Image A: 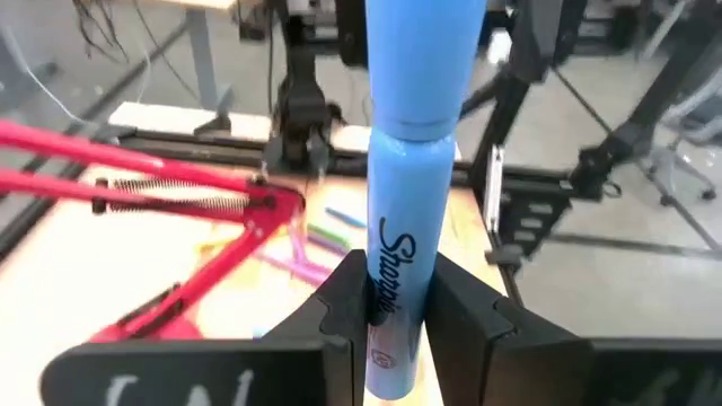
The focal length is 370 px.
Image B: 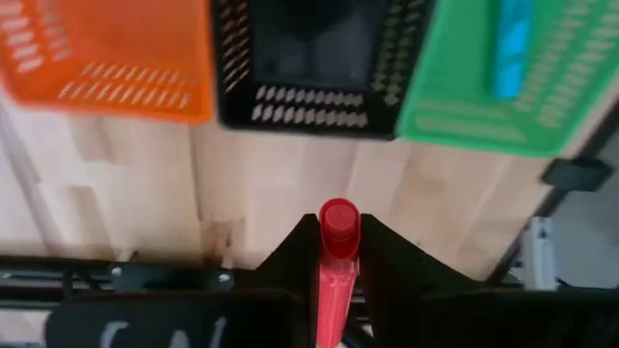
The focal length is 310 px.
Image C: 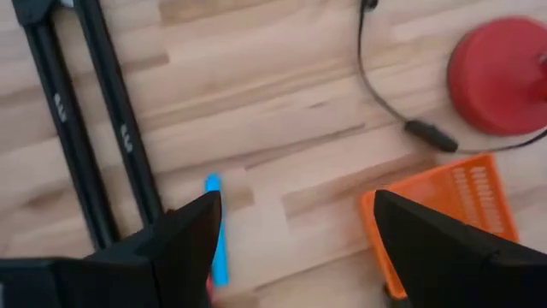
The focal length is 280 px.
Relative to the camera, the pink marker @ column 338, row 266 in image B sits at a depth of 9.6 cm.
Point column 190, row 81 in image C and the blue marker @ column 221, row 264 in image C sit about 21.0 cm from each other.
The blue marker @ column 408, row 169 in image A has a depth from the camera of 6.7 cm.
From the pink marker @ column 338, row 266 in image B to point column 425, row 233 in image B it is 25.8 cm.
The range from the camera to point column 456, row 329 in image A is 7.2 cm.
